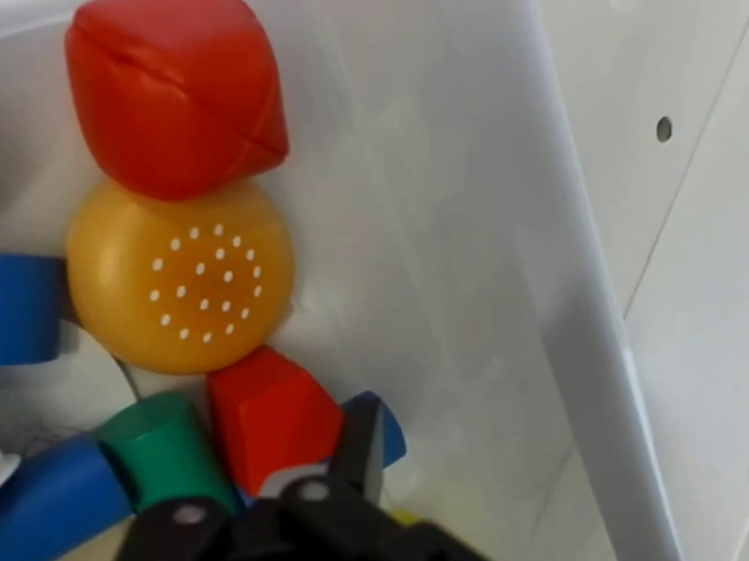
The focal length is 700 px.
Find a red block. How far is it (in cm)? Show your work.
Pixel: (275, 415)
Opposite edges: (219, 442), (322, 387)
Size in pixels = √((322 − 219)² + (442 − 387)²) = 117 px
True size ≈ 4.0 cm
Depth = focal length × true size / size in pixels = 700 × 4.0 / 117 = 23.9 cm
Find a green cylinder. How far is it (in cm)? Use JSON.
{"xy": [152, 438], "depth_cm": 20.9}
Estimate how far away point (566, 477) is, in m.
0.379
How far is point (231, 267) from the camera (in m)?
0.220
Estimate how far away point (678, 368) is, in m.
0.353
